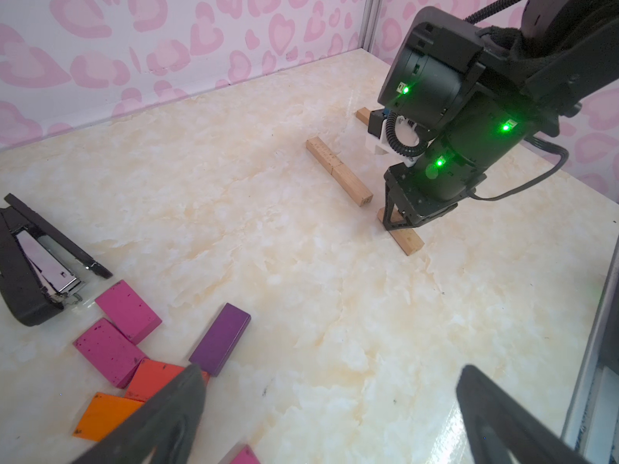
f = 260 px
Need depth of the purple block at (221, 339) from the camera.
Answer:
Estimated at 25.8 cm.
Relative to the hand, does the purple block at (221, 339) fall on the left or right?
Answer:
From what I can see, left.
Is the gap between the fingertips and the black stapler at (35, 257) smaller than 20 cm? Return a boolean.
Answer:
false
